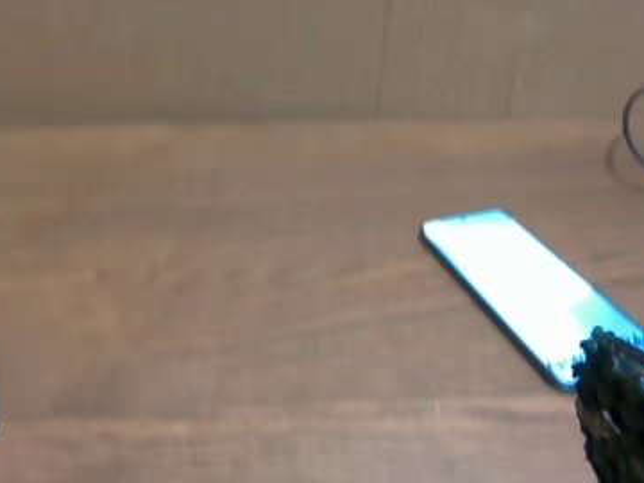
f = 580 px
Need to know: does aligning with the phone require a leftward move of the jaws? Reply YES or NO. NO
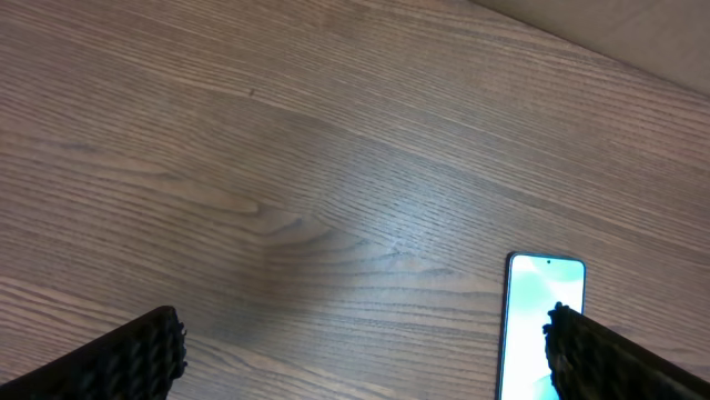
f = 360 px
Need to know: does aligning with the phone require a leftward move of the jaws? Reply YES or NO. NO
